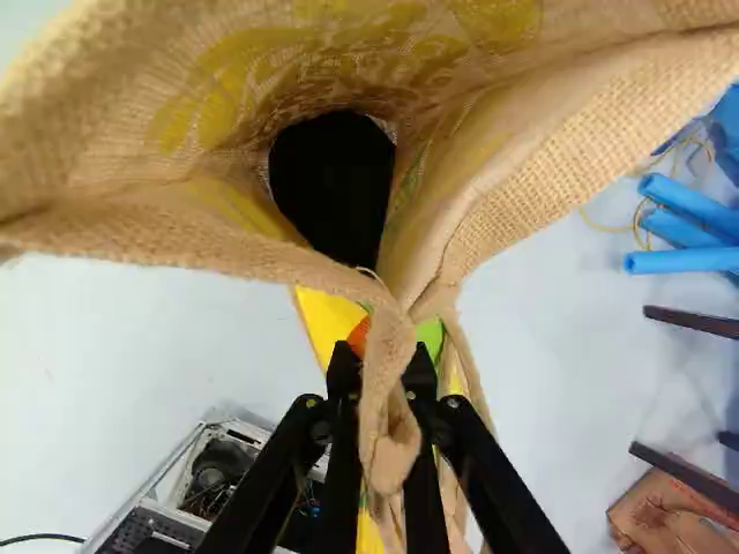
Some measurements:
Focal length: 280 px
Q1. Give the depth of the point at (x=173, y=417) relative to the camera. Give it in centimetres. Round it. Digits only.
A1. 70

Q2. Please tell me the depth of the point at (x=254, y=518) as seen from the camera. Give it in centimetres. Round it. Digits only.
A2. 8

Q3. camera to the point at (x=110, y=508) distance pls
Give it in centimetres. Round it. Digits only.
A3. 70

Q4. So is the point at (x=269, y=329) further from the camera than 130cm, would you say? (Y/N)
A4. N

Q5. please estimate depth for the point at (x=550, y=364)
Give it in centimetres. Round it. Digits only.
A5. 76

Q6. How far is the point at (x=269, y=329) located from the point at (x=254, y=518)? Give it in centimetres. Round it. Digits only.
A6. 65

